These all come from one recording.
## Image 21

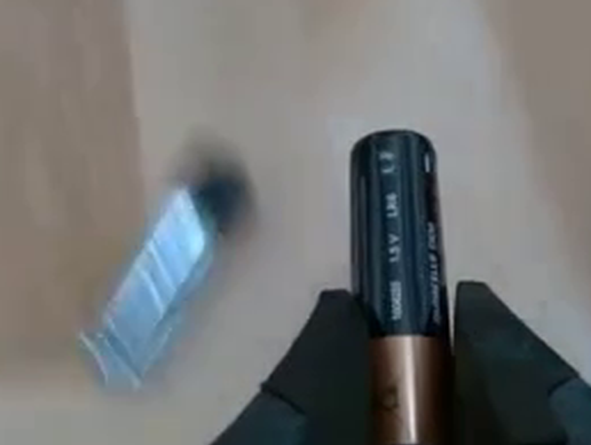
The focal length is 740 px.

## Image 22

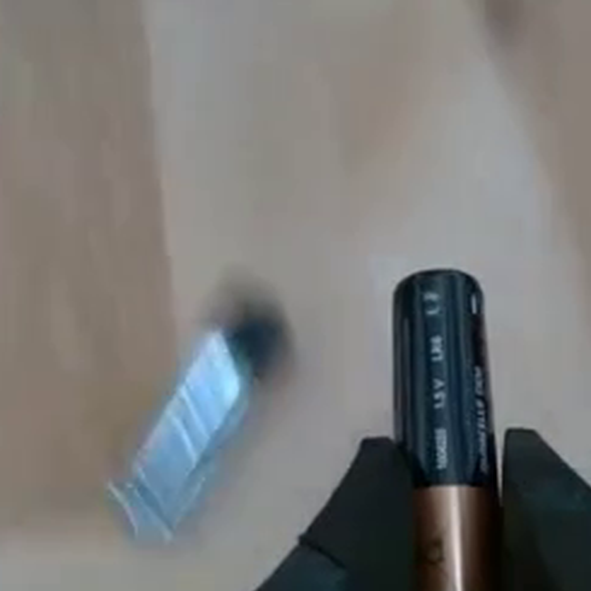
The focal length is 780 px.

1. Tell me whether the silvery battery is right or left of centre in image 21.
left
